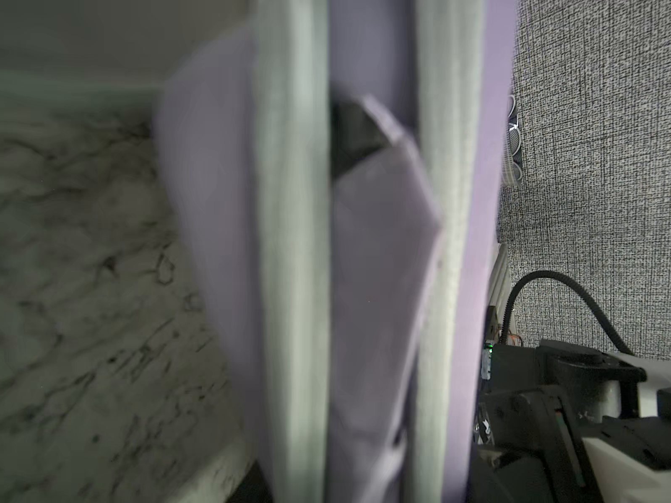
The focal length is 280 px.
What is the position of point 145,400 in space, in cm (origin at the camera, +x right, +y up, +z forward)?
(-5.4, -4.1, 8.6)

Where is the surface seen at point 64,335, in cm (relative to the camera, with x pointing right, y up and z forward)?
(-6.5, -1.9, 7.5)

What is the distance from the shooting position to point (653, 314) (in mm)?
480

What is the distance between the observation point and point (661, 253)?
44.5 cm

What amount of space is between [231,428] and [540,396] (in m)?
0.141

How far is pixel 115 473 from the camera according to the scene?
0.264ft

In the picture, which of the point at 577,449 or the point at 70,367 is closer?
the point at 70,367

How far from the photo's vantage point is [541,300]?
0.564m

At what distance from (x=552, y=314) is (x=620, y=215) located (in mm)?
217

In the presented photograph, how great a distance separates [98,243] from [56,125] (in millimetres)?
27

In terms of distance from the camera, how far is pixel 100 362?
0.080 metres

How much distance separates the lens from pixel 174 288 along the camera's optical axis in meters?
0.093

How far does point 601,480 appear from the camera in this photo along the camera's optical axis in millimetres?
106

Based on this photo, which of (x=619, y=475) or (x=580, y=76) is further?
(x=580, y=76)

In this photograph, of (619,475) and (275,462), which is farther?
(619,475)

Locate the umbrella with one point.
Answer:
(376, 261)

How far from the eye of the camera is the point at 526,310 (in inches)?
23.18
